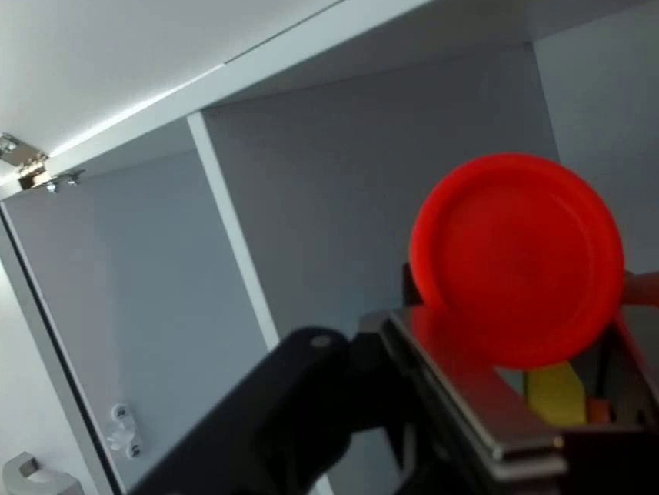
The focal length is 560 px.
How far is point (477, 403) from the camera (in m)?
0.087
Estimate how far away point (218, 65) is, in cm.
18.7
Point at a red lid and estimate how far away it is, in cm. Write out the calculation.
Location: (517, 265)
Opposite edges: (439, 184), (602, 330)
Span in pixels = √((602 - 439)² + (330 - 184)²) = 219 px
Physical span ≈ 4.7 cm
Distance = focal length · physical span / span in pixels = 560 · 4.7 / 219 = 12.0 cm
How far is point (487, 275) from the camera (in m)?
0.130
